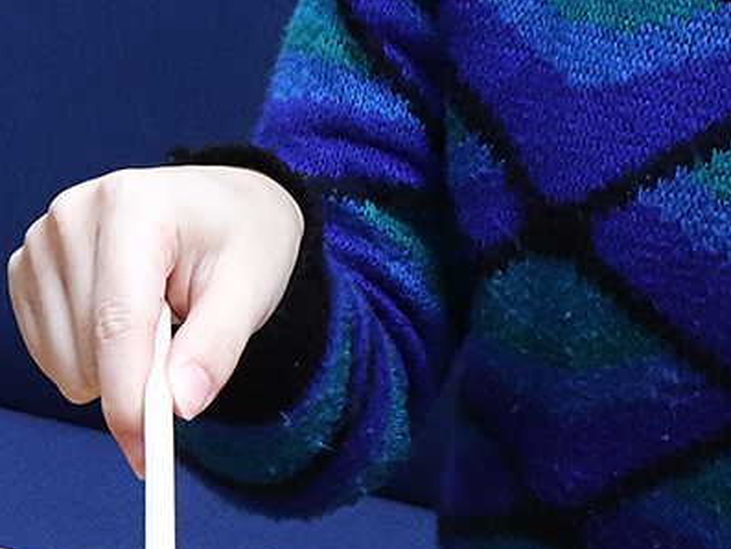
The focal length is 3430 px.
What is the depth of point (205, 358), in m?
1.00
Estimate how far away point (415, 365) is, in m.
1.18
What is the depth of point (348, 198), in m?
1.14
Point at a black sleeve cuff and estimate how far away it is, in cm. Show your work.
Pixel: (293, 314)
Edges: (267, 151), (278, 417)
Apparent span = √((278 - 267)² + (417 - 151)²) = 266 px
True span ≈ 8.3 cm
Depth = focal length · true span / apparent span = 3430 · 8.3 / 266 = 107.0 cm
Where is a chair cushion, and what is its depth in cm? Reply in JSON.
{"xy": [6, 483], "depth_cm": 166.4}
